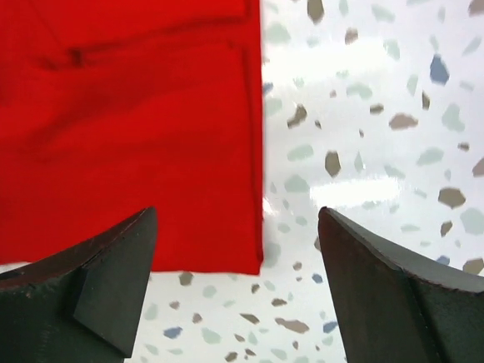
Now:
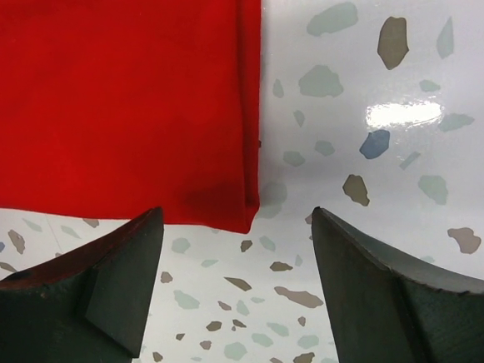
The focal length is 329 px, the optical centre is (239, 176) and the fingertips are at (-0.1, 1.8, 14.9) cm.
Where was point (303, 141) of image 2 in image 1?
[289, 217]
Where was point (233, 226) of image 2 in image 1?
[246, 269]
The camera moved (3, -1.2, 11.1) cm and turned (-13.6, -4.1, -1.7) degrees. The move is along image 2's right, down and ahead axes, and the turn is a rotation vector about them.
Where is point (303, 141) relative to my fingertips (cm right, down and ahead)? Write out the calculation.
In image 1: (289, 217)
Lens distortion: small
With the camera's turn undone = (289, 217) rotated by (13.6, 4.1, 1.7) degrees = (313, 140)
Parallax in x = 313 − 303 = 10 px
Pixels from centre = 313 − 239 = 74 px
Depth = (focal length × move right − pixels from centre × move ahead) / parallax = (329 × 3 − 74 × 11.1) / 10 = (987 − 821.4) / 10 = 165.6 / 10 = 16.6 cm
Right of the camera = (x − centre x) × depth / focal length = (303 − 239) × 16.6 / 329 = 3.2 cm
Down from the camera = (y − centre y) × depth / focal length = (141 − 176) × 16.6 / 329 = -1.8 cm
Offset = (right, down, depth) − fingertips = (3.2, -1.8, 16.6) − (-0.1, 1.8, 14.9) = (3.3, -3.6, 1.7) cm
Is that point where the fingertips would close? no
